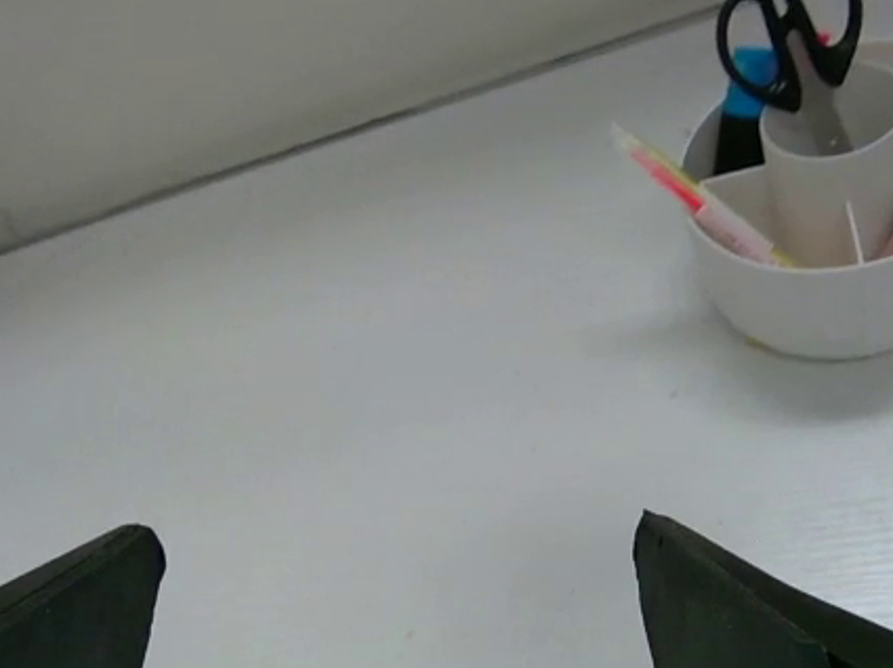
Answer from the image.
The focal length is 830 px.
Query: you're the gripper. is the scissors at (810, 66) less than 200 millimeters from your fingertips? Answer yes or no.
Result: no
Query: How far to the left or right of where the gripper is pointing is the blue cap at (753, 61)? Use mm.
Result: The horizontal offset in the image from the tool tip to the blue cap at (753, 61) is 167 millimeters right.
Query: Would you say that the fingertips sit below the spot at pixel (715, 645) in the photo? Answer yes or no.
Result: No.
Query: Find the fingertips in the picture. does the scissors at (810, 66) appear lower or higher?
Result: In the picture, the scissors at (810, 66) appears higher than the fingertips.
